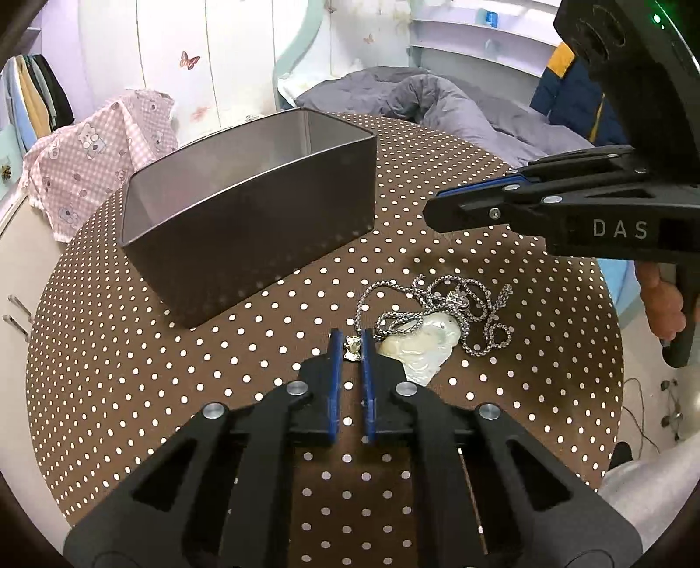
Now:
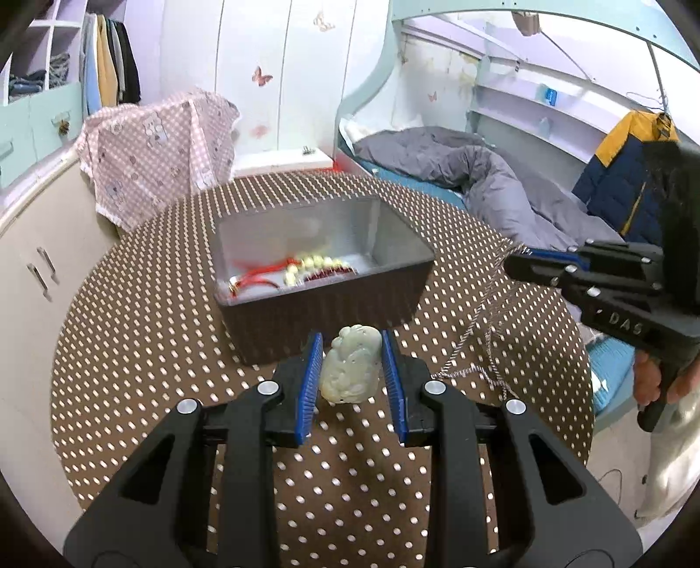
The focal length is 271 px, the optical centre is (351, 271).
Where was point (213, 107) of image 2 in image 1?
[145, 102]
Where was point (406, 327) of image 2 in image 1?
[362, 240]
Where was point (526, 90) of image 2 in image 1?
[465, 16]
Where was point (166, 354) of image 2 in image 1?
[110, 341]
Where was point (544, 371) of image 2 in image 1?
[546, 266]
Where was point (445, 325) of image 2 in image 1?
[412, 231]
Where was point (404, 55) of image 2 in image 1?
[331, 5]
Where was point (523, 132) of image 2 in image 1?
[468, 57]
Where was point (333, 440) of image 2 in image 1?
hidden
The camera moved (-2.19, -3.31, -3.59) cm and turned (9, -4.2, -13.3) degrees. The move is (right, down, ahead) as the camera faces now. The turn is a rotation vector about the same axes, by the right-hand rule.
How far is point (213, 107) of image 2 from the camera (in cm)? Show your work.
Same point in image 1: (145, 102)
Lens distortion: too large to triangulate
Depth ≈ 92.6 cm
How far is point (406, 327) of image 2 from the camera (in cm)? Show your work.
Same point in image 1: (362, 240)
Lens distortion: small
Corrected for the turn = (362, 240) rotated by (-9, 4.2, 13.3) degrees = (384, 288)
Parallax in y = 288 − 327 = -39 px
Pixels from centre = 288 − 271 = 17 px
Depth = (focal length × move down − pixels from centre × move ahead) / parallax = (271 × (-3.31) − 17 × (-3.59)) / (-39) = (-897.01 − (-61.03)) / (-39) = -835.98 / (-39) = 21.4 cm
